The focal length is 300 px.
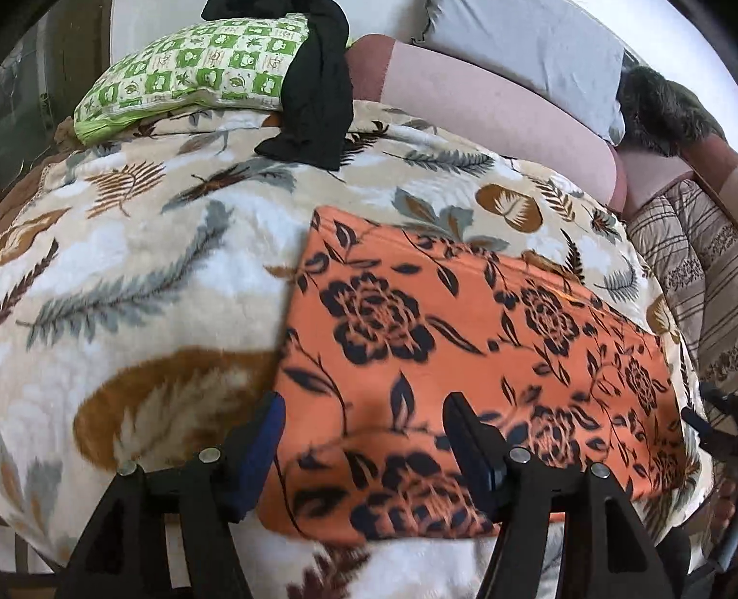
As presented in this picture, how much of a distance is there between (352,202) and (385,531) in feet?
1.025

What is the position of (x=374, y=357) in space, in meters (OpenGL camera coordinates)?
(0.003, -0.035, -0.178)

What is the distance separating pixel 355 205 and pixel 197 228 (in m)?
0.174

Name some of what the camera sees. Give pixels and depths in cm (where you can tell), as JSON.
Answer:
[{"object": "leaf-patterned blanket", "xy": [146, 259], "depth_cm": 20.8}, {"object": "black garment", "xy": [315, 85], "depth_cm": 36.4}, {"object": "pink bolster", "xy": [485, 114], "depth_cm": 49.7}, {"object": "striped quilt", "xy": [693, 288]}, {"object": "grey pillow", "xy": [523, 46]}, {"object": "green-and-white checked pillow", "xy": [194, 65]}]

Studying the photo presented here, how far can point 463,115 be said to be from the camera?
0.499 meters

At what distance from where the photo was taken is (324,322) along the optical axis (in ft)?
0.601

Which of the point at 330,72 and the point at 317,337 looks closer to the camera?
the point at 317,337

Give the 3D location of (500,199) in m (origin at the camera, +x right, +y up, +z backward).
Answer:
(0.212, 0.164, -0.429)

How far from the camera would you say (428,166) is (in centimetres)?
44.1

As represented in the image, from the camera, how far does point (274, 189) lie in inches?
10.78

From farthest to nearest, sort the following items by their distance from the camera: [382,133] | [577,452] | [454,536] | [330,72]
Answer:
[382,133], [330,72], [577,452], [454,536]

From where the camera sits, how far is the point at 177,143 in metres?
0.341

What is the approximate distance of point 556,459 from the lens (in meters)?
0.156

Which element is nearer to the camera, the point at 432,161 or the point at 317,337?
the point at 317,337

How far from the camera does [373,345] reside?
183 millimetres

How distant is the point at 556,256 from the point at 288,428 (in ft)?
1.405

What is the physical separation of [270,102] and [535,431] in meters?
0.523

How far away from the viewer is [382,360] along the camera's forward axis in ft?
0.583
